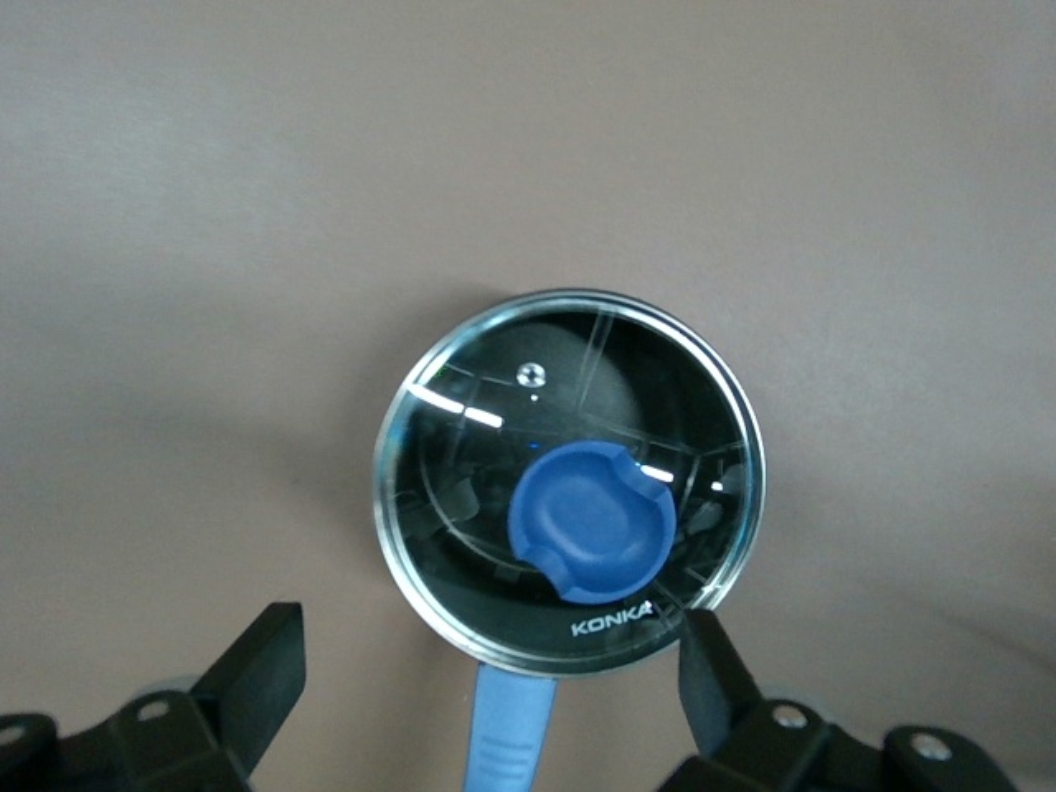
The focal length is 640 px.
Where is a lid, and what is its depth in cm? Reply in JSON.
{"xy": [566, 411], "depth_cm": 33.6}
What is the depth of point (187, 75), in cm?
32.8
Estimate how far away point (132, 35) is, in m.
0.324
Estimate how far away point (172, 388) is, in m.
0.340
